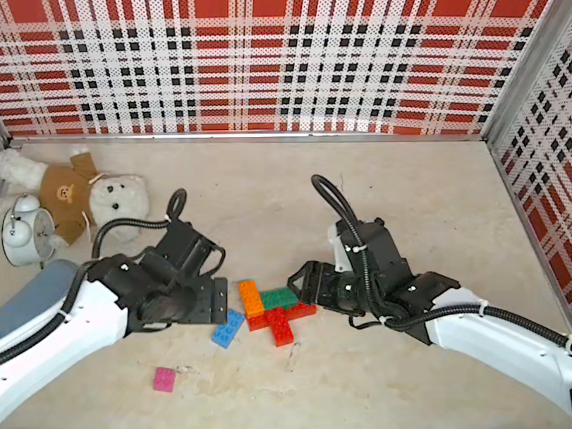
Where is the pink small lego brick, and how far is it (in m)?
(163, 377), 0.862 m
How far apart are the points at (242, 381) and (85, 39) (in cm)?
73.6
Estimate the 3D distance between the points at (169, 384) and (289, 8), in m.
0.739
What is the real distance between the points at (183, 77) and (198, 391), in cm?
66.3
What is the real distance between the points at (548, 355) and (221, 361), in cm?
53.3
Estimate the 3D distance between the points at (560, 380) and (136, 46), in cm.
92.4
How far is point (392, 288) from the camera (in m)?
0.675
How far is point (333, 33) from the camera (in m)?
1.074
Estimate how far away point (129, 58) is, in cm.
111.5
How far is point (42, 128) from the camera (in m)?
1.269
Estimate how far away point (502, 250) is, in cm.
104.4
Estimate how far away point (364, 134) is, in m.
1.296
